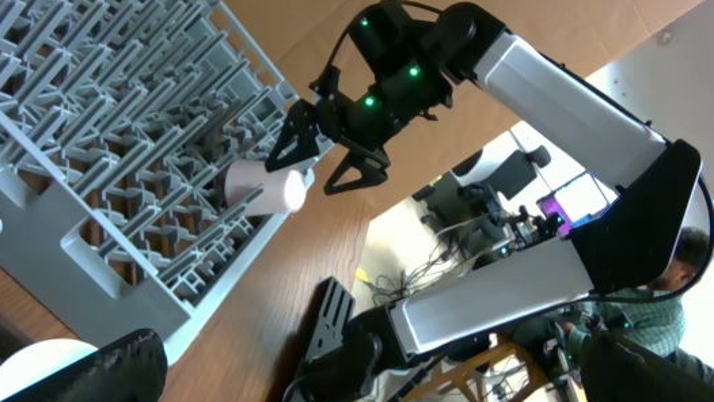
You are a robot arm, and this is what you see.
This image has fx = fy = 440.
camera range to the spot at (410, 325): 457 mm.
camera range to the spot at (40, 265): 350 mm.
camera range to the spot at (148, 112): 538 mm.
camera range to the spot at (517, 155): 3294 mm.
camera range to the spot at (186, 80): 569 mm.
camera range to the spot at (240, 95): 757 mm.
